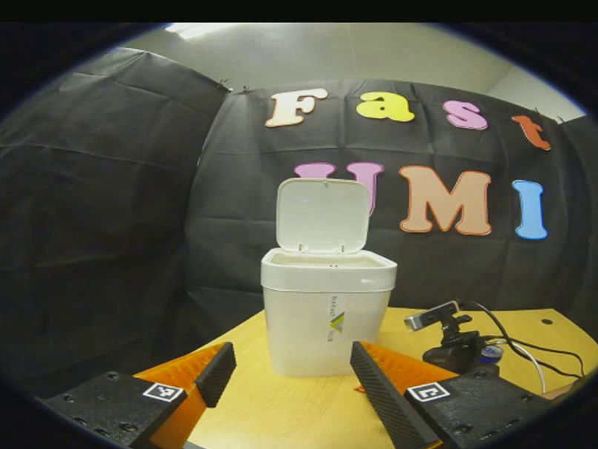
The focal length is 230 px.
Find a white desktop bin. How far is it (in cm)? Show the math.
Location: (327, 322)
Edges: (259, 276), (395, 280)
Size in pixels = √((395 − 259)² + (280 − 276)²) = 136 px
Actual size ≈ 20.7 cm
Distance from the camera = focal length × actual size / size in pixels = 230 × 20.7 / 136 = 35.0 cm
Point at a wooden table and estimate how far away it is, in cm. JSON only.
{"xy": [297, 420], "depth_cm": 27.7}
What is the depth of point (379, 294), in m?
0.334
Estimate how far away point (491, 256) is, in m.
0.620
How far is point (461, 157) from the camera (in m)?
0.617
